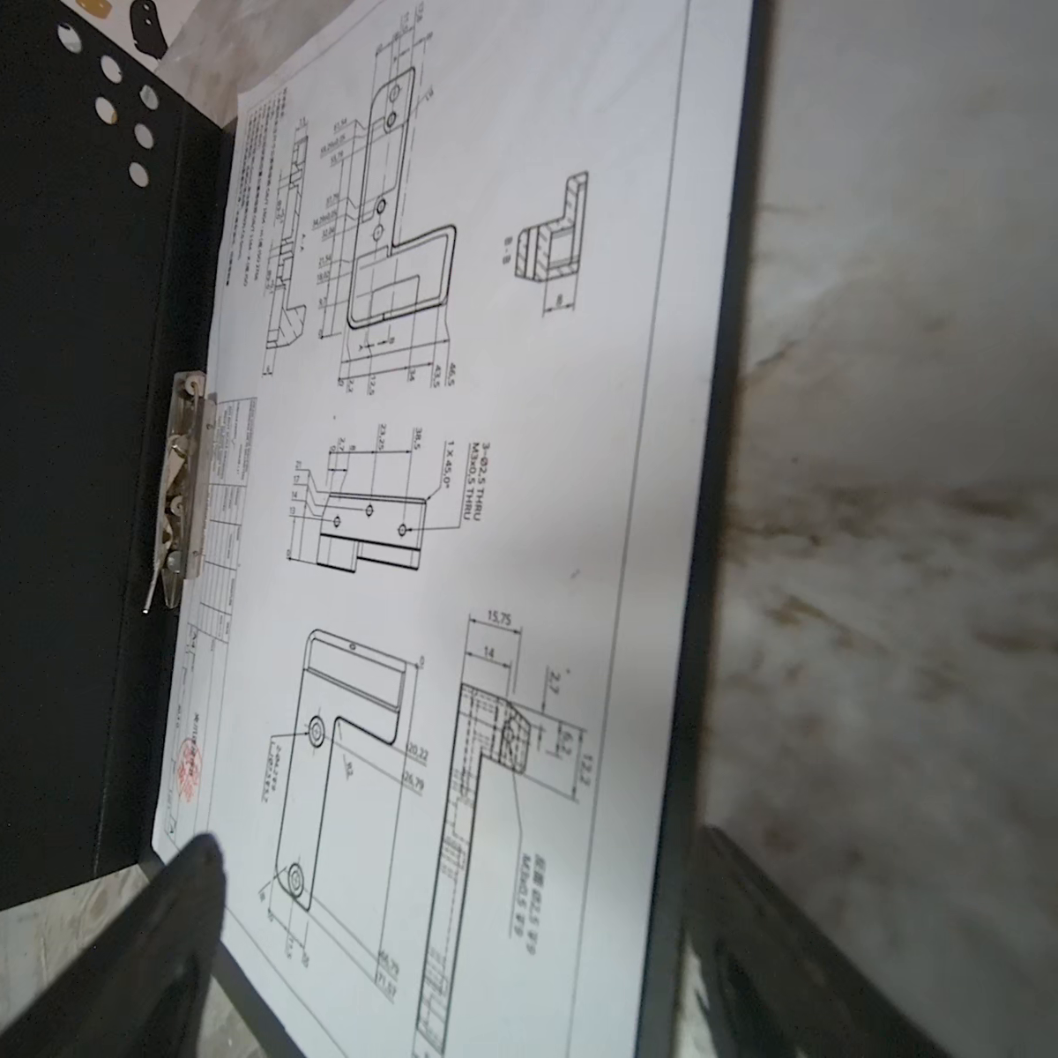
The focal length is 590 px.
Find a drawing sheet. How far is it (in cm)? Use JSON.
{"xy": [484, 174], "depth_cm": 15.0}
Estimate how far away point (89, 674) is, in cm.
23.0
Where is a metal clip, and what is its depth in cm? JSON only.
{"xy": [179, 538], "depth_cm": 25.0}
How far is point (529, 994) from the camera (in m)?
0.115
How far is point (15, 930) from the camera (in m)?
0.391
